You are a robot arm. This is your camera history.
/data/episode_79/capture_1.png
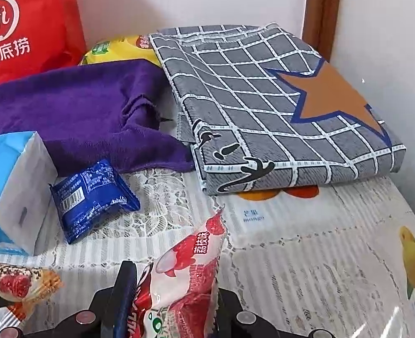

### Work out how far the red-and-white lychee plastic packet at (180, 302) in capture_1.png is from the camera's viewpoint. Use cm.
The camera is separated from the red-and-white lychee plastic packet at (180, 302) in capture_1.png by 7.4 centimeters.

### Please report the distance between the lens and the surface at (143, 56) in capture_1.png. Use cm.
In camera coordinates, the surface at (143, 56) in capture_1.png has a depth of 36.3 centimeters.

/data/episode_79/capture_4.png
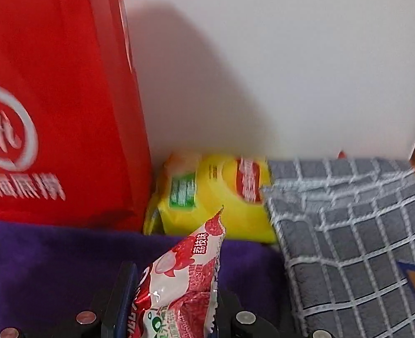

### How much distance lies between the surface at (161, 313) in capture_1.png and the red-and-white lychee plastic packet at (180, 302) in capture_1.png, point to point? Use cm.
Measured in 3D, the distance from the surface at (161, 313) in capture_1.png to the red-and-white lychee plastic packet at (180, 302) in capture_1.png is 0.8 centimeters.

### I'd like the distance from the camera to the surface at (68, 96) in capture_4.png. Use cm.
From where the picture was taken, the surface at (68, 96) in capture_4.png is about 14.9 centimeters away.

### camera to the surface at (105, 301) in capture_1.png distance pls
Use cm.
Looking through the camera, the surface at (105, 301) in capture_1.png is about 7.7 centimeters away.

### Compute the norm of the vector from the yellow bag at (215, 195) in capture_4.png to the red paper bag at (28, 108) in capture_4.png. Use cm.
From the yellow bag at (215, 195) in capture_4.png to the red paper bag at (28, 108) in capture_4.png it is 19.1 centimeters.

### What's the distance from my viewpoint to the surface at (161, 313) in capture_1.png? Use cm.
The photo places the surface at (161, 313) in capture_1.png at a depth of 7.3 centimeters.

